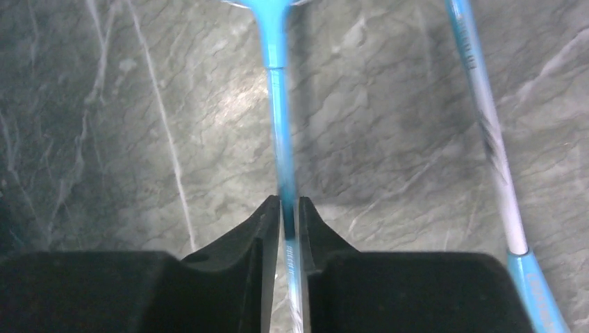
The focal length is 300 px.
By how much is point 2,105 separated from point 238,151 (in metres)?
0.13

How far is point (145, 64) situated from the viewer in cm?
14.1

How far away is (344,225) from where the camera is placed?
0.16 m

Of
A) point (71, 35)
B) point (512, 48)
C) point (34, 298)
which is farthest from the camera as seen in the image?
point (71, 35)

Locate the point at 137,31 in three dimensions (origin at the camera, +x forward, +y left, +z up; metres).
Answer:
(0.136, 0.074, 0.061)

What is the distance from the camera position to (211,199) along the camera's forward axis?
0.16 m

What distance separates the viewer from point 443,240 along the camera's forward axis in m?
0.15

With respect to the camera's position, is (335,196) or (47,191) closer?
(335,196)

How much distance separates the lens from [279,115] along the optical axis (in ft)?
0.43

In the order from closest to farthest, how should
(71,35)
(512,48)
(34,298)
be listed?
(34,298) < (512,48) < (71,35)

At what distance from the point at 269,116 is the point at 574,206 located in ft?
0.48

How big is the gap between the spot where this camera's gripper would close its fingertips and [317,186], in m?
0.02

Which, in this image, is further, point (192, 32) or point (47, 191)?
point (47, 191)

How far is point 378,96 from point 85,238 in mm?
196

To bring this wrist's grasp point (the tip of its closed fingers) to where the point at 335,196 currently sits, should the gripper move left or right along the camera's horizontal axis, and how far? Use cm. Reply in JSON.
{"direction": "right", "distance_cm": 2.3}

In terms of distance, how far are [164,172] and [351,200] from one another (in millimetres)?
100

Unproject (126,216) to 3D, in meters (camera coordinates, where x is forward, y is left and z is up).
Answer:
(0.178, 0.103, -0.030)

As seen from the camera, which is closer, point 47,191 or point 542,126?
point 542,126

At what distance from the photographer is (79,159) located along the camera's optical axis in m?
0.17

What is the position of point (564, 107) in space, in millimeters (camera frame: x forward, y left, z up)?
(121, -107, 24)

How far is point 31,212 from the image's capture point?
0.19m

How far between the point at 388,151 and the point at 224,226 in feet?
0.32

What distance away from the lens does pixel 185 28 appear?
13.2 cm

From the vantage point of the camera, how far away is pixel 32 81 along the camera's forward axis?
0.504 ft

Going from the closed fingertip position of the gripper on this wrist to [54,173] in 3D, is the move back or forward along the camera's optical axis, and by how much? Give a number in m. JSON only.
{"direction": "forward", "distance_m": 0.025}

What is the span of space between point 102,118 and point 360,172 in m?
0.14

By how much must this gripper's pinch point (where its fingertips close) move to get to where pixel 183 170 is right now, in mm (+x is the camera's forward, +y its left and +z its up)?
(11, 56, 16)
